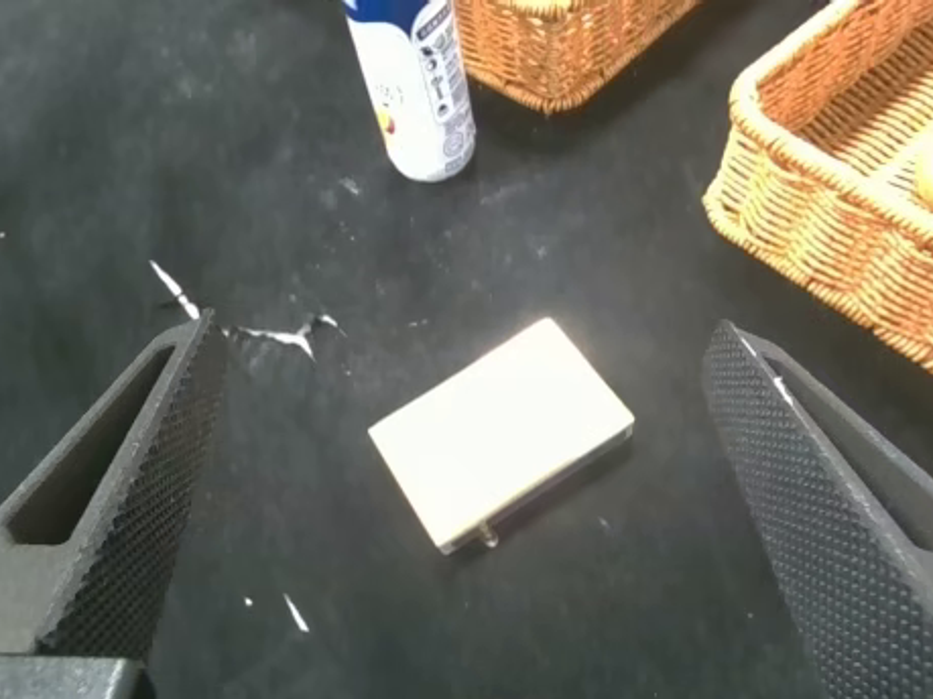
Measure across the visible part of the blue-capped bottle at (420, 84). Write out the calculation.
Physical size ~ 4.7 cm
Endpoints: (369, 94), (463, 77)
Size in pixels = sqrt((463 - 369)**2 + (94 - 77)**2) = 96 px
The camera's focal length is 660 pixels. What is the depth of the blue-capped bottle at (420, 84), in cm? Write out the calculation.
Distance = focal length * physical size / size in pixels = 660 * 4.7 / 96 = 32.3 cm
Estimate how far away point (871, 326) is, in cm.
28.2
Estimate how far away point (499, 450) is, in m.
0.28
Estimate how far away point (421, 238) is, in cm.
35.9
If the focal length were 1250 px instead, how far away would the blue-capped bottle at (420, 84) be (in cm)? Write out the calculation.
Distance = focal length * physical size / size in pixels = 1250 * 4.7 / 96 = 61.2 cm
